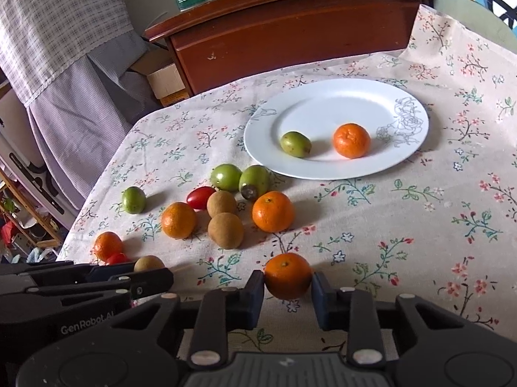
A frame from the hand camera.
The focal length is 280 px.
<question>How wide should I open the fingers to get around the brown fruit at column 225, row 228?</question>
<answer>I'd say 1.1 in.</answer>
